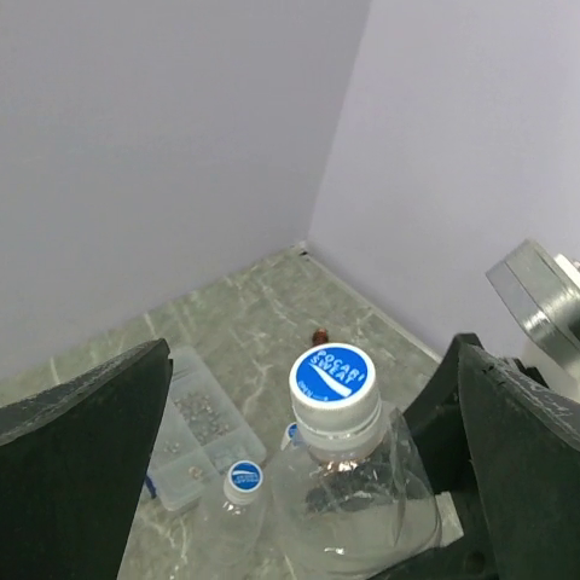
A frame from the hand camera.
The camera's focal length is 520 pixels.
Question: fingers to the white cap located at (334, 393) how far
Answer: ~26 mm

